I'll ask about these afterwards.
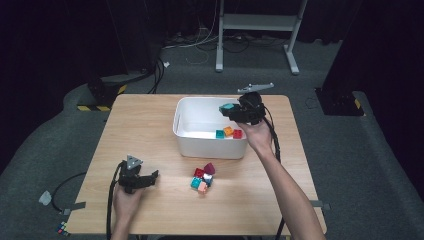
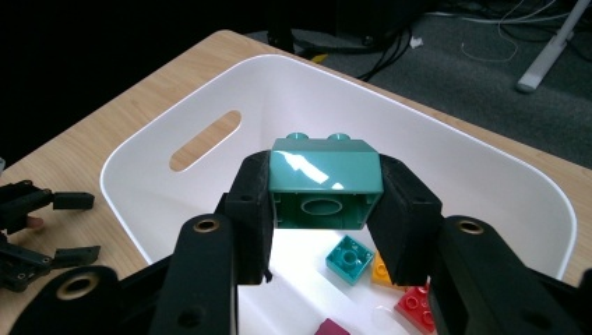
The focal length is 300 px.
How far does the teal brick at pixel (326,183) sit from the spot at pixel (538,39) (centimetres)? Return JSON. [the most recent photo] {"answer_cm": 191.1}
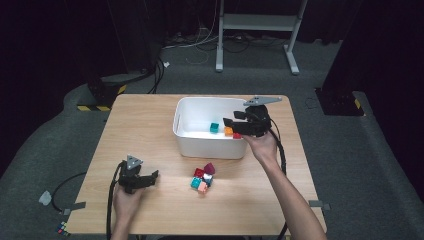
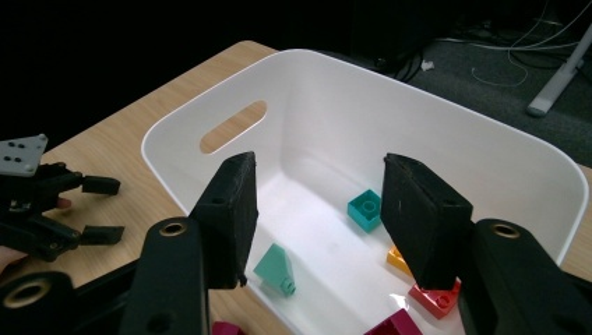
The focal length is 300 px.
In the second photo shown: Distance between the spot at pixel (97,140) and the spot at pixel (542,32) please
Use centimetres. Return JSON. {"answer_cm": 194.1}
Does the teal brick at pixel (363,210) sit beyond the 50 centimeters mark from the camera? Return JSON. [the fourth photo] {"answer": false}
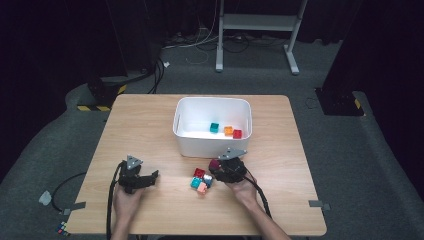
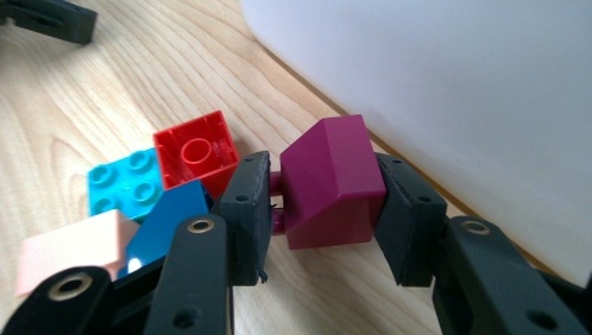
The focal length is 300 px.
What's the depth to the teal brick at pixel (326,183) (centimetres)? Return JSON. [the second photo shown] {"answer_cm": 9.2}
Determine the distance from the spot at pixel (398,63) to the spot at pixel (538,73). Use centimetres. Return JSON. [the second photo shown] {"answer_cm": 57.5}
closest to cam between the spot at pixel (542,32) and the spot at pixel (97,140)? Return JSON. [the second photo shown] {"answer": "spot at pixel (97,140)"}
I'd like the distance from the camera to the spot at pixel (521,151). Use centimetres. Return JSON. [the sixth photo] {"answer_cm": 8.4}
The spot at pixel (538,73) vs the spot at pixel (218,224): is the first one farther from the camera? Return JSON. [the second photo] {"answer": true}
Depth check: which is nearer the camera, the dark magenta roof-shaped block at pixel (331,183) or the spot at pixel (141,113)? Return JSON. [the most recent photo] {"answer": "dark magenta roof-shaped block at pixel (331,183)"}
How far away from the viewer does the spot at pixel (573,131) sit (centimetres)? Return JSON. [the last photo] {"answer_cm": 7.0}
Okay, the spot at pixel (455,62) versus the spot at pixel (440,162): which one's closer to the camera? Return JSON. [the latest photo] {"answer": "spot at pixel (455,62)"}
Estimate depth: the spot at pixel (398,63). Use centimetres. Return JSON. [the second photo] {"answer_cm": 149.7}
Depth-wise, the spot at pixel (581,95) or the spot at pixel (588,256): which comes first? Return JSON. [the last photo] {"answer": "spot at pixel (581,95)"}
